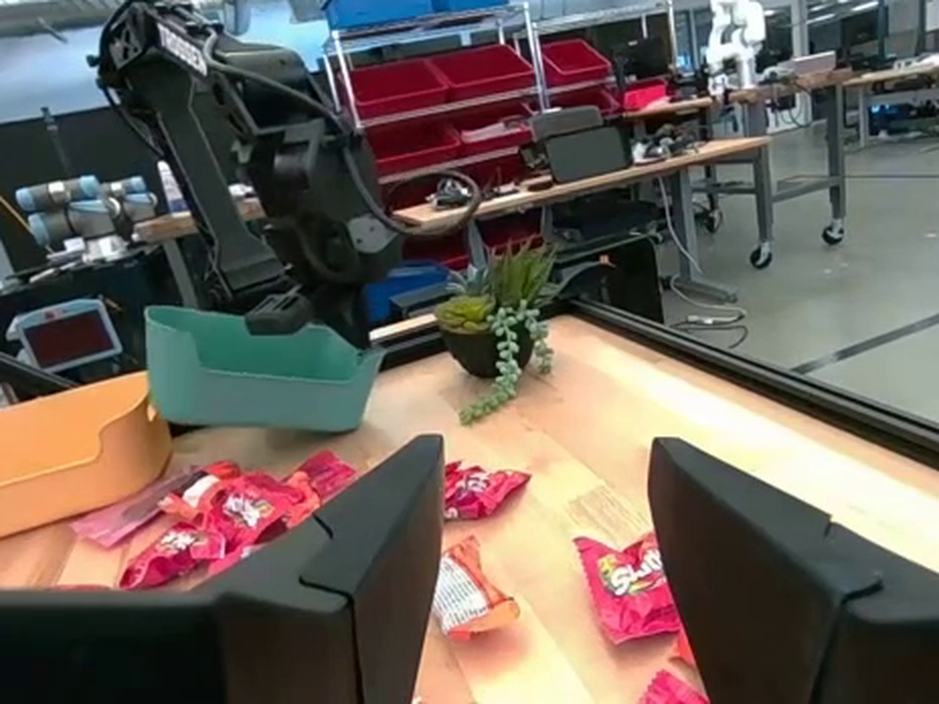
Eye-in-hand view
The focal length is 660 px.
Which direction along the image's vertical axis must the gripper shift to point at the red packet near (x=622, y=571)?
Down
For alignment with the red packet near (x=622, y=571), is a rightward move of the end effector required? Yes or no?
Yes
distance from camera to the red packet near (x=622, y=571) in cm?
33.7 cm
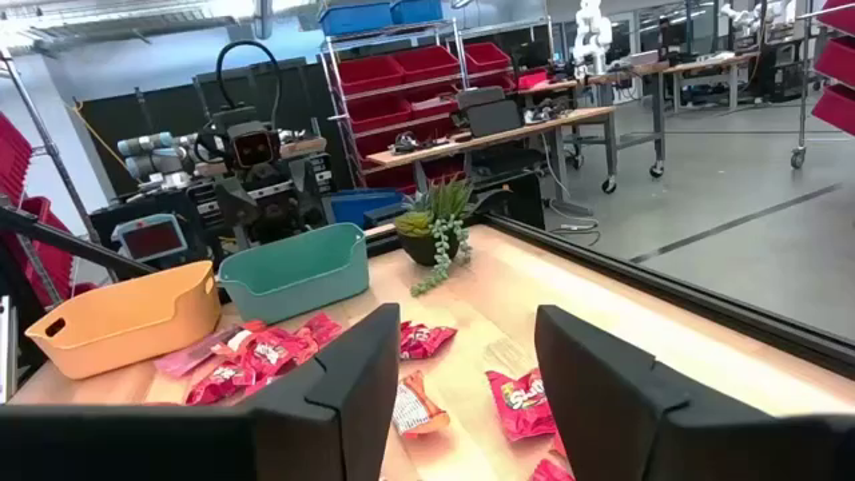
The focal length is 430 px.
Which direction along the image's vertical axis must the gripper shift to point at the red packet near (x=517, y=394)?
Down
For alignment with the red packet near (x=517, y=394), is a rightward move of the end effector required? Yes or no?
Yes
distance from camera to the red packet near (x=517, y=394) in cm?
33.5 cm
